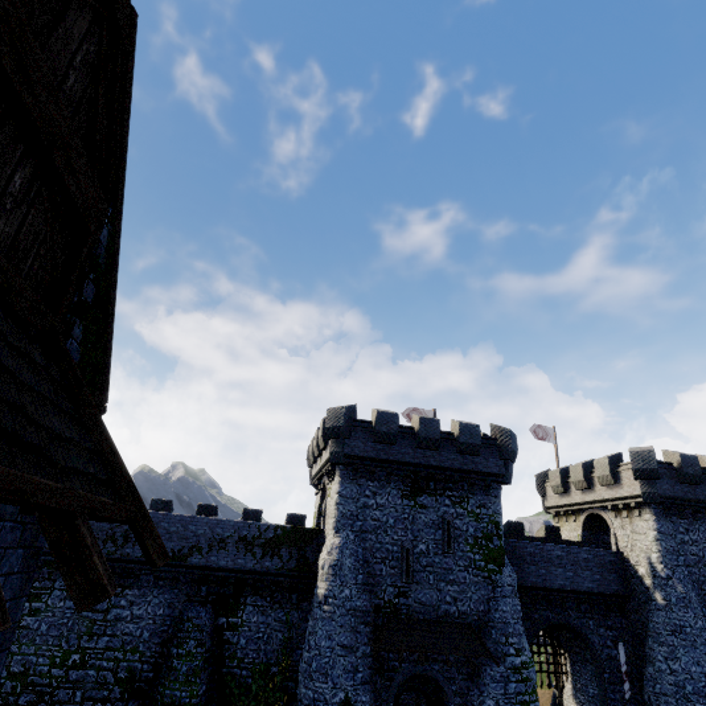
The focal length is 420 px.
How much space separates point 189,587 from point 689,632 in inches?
1088

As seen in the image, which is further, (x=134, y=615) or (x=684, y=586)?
(x=684, y=586)

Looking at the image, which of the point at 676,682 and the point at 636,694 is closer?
the point at 676,682

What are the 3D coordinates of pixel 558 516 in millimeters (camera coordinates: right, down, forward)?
(16671, 13541, 34465)

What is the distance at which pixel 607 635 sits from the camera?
25904mm

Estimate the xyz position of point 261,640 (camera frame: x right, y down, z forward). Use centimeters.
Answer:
(-500, 1567, 2178)

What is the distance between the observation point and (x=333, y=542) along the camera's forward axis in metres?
21.8

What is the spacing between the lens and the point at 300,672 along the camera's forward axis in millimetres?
19673

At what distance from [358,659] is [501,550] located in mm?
9740

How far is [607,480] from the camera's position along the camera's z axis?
96.3ft

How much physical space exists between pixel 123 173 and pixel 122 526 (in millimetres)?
23849

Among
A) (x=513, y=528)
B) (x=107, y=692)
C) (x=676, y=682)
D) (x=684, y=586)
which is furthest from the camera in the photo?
(x=513, y=528)

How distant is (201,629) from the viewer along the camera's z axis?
20729 mm

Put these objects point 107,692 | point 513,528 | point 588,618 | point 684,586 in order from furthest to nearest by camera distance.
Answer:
point 513,528, point 588,618, point 684,586, point 107,692

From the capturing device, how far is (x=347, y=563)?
68.9 feet

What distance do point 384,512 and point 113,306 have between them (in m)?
21.4

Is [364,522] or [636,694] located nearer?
[364,522]

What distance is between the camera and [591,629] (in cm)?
2584

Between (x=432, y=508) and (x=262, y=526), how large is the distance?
9.85 m

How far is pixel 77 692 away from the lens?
63.2 feet

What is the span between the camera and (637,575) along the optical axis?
2660cm

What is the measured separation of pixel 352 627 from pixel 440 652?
4.46 meters

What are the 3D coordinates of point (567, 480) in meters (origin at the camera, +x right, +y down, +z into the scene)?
(16.80, 10.26, 33.45)
